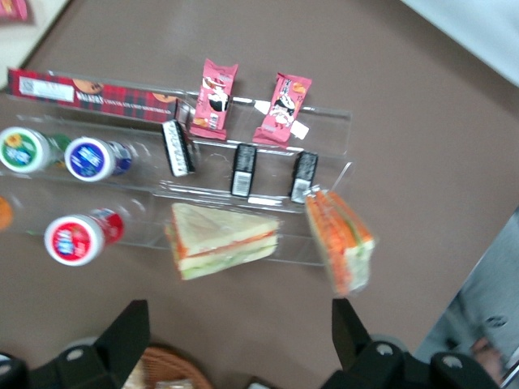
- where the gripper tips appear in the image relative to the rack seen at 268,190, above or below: Below
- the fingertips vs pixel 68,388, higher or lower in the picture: Higher
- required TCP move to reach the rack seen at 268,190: Right: 2 centimetres, up: 1 centimetre, forward: 42 centimetres
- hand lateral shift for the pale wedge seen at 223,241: Left: 4 centimetres
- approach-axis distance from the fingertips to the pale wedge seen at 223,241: 19 centimetres
